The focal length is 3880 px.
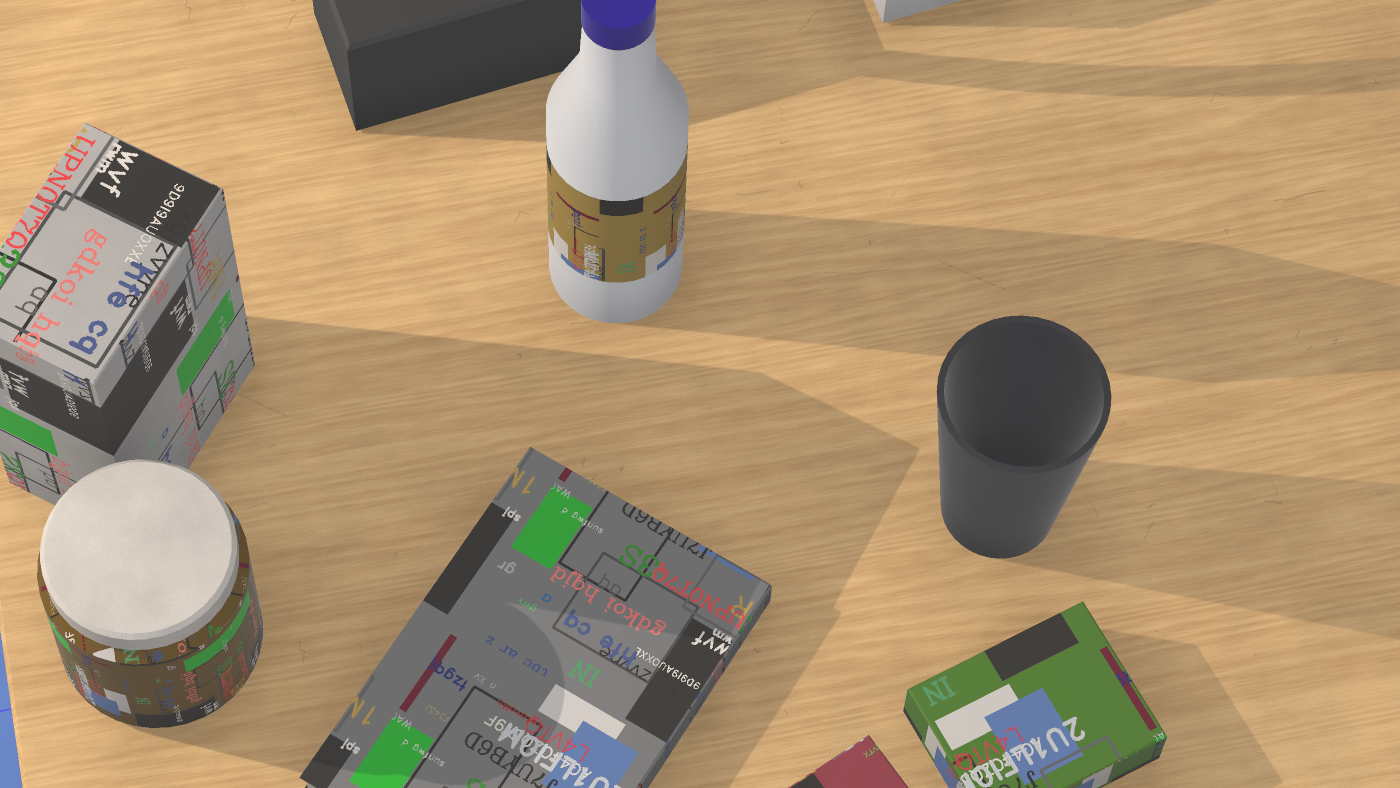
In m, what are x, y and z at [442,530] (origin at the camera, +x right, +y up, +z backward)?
(-0.112, -0.059, -1.689)

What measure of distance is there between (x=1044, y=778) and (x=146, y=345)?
16.22 inches

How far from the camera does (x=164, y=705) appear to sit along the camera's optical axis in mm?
1617

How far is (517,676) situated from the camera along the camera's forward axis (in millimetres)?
1641

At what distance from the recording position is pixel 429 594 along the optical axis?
65.19 inches

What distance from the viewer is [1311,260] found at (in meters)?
1.756

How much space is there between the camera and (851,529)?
169.4 centimetres

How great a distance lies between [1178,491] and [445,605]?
0.326 meters

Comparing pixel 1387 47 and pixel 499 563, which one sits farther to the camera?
pixel 1387 47

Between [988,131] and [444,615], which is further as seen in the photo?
[988,131]

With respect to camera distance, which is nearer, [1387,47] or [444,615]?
[444,615]

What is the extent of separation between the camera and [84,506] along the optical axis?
1581mm

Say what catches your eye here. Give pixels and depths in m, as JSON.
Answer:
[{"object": "bottle", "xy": [616, 168], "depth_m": 1.607}, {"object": "jar", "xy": [150, 593], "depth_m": 1.565}]

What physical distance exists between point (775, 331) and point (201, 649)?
31.1cm

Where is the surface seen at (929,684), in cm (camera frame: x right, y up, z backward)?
(9.7, -12.2, -163.4)

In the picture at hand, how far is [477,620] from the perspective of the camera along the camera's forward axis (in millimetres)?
1651

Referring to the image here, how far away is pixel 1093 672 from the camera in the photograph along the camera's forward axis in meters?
1.638

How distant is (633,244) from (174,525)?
237 millimetres
